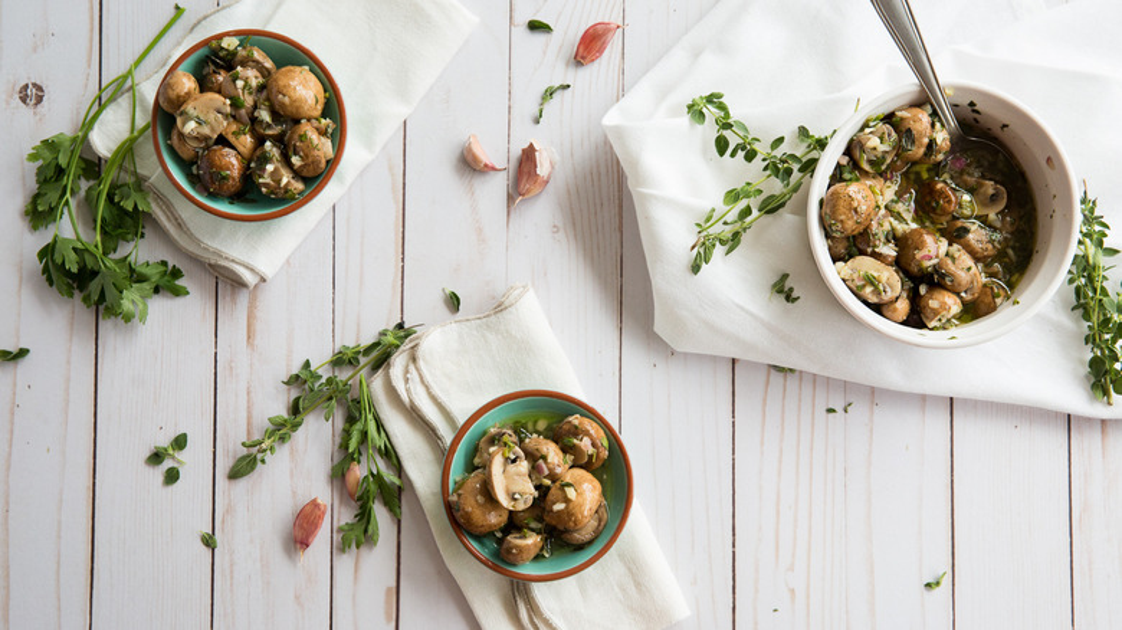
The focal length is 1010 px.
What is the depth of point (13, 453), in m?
0.59
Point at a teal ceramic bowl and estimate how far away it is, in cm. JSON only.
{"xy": [255, 196], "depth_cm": 55.8}
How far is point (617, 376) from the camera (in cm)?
59.4
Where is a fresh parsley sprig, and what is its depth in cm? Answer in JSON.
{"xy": [105, 209], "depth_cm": 57.3}
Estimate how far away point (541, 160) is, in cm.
57.8
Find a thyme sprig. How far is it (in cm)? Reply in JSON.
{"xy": [1096, 302], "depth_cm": 55.2}
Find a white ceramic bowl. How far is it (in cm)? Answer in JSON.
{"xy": [1043, 187], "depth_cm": 52.1}
